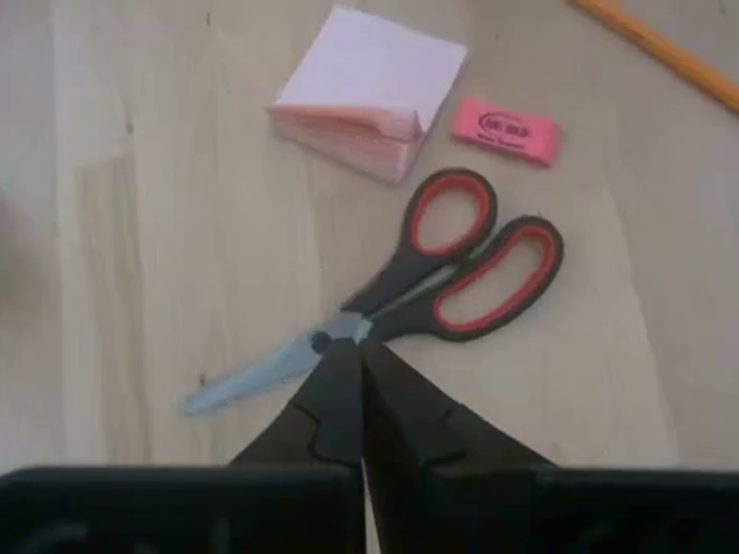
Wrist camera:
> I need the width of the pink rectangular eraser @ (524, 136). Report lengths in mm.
Roughly 19 mm.
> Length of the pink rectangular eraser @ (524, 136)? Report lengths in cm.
Roughly 5.0 cm.
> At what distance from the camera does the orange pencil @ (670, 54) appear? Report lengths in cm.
Roughly 23.3 cm.
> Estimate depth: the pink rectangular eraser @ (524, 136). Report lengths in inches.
Roughly 9.2 in.
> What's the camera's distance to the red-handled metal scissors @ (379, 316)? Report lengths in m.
Roughly 0.232 m.
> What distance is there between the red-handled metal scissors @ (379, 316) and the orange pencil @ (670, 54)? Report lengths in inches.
Roughly 7.3 in.
